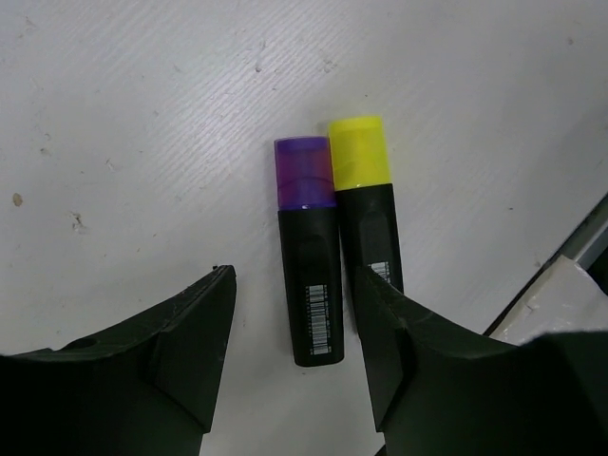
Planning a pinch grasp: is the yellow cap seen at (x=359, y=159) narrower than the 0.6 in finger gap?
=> No
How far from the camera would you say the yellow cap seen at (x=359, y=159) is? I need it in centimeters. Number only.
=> 16.6
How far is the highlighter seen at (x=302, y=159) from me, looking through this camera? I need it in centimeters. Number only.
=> 16.4
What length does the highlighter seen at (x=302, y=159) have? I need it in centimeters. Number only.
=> 10.3
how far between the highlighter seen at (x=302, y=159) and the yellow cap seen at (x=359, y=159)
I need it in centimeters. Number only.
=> 2.6
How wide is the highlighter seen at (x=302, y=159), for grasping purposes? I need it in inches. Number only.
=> 1.0
